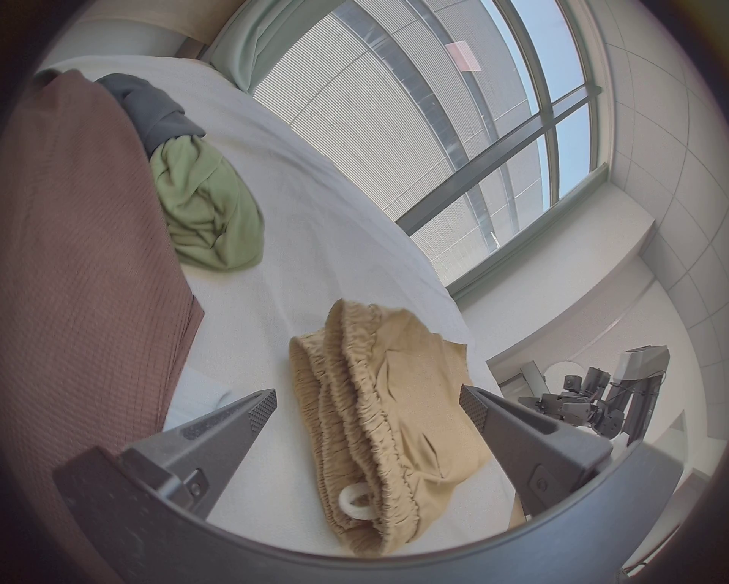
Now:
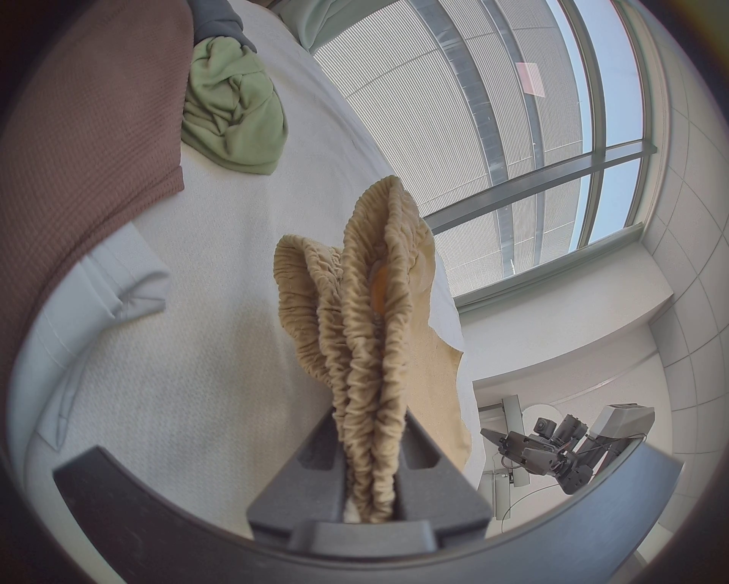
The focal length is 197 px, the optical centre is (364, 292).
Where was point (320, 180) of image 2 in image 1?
[300, 241]
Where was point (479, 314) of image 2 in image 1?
[476, 294]
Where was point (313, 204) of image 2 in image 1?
[302, 270]
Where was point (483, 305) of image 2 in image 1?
[478, 284]
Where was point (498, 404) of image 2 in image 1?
[518, 374]
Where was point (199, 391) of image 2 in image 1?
[279, 457]
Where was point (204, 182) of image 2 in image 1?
[215, 297]
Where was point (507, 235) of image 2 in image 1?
[481, 209]
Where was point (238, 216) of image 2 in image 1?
[253, 314]
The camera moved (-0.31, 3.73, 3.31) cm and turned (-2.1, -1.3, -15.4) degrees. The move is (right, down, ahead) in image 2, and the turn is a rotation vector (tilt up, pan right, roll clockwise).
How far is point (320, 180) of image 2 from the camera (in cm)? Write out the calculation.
In image 1: (300, 241)
Lens distortion: too large to triangulate
Estimated depth ≈ 20.5 cm
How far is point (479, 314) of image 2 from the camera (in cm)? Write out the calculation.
In image 1: (476, 294)
Lens distortion: too large to triangulate
Estimated depth ≈ 187.8 cm
